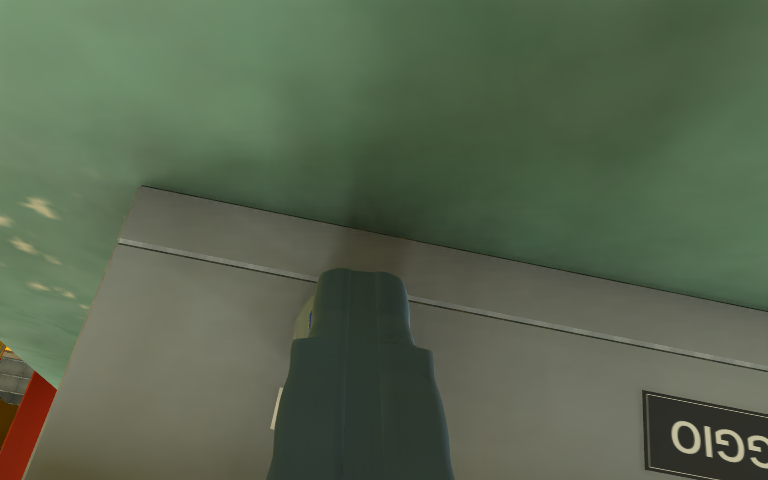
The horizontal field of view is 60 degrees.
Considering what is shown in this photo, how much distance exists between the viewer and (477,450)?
0.17 m

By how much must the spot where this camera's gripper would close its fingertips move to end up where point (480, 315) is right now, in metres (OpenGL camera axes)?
(0.034, -0.007, -0.025)

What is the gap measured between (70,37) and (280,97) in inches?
1.86

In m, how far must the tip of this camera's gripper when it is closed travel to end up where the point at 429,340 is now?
0.03

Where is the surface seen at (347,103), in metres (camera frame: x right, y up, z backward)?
(-0.008, 0.031, -0.151)

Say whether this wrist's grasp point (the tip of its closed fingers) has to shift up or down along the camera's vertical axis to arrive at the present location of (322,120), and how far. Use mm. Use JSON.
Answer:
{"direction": "up", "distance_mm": 44}

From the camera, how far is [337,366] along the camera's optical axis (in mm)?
119

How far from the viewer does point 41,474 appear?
0.519ft

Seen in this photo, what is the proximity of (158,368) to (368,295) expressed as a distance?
64 millimetres

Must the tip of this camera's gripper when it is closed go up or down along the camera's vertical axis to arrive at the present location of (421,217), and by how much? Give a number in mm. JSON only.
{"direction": "up", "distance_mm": 22}

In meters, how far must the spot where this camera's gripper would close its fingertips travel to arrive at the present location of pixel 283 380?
0.03

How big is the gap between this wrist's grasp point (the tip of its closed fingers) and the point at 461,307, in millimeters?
39

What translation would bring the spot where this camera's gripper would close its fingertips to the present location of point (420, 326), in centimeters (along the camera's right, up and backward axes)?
(1.7, -0.9, -2.1)

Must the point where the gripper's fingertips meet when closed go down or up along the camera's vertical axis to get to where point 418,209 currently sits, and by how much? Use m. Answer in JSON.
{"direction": "up", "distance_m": 0.024}

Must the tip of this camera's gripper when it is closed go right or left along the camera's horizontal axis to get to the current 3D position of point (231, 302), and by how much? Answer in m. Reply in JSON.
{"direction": "left", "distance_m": 0.036}

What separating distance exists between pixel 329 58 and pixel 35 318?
0.875 ft

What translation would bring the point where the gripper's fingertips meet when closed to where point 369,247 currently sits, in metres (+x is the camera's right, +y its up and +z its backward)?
(0.002, 0.013, -0.031)

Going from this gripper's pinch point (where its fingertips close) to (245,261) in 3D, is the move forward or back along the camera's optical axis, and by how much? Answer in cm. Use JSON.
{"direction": "forward", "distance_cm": 2.3}

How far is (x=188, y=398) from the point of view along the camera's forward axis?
0.17m

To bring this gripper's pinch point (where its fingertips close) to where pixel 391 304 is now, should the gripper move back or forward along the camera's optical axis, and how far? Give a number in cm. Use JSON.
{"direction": "back", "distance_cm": 2.1}
